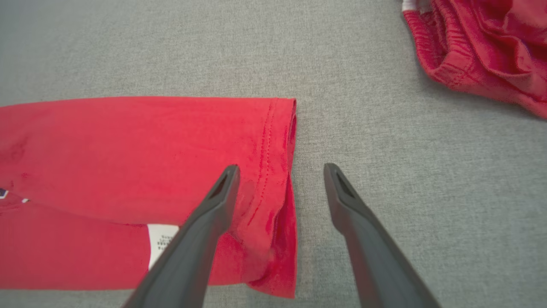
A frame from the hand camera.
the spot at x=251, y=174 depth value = 5.4 inches
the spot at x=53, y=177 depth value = 6.4 inches
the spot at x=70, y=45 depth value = 8.6 inches
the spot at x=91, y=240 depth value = 5.7 inches
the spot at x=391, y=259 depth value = 2.4 inches
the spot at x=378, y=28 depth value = 7.0 inches
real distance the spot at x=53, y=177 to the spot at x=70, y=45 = 6.2 inches
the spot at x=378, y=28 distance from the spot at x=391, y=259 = 7.5 inches
